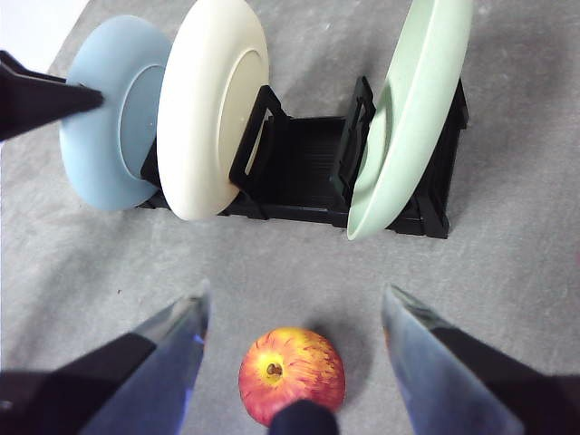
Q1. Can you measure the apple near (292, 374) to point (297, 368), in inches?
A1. Roughly 0.2 in.

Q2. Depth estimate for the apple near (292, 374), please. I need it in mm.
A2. I'd say 272 mm.

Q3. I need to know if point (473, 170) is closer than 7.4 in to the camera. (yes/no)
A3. no

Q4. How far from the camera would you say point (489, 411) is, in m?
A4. Approximately 0.075 m.

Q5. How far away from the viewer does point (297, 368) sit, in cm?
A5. Approximately 27.2 cm.

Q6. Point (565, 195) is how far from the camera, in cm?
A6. Roughly 30.4 cm from the viewpoint.

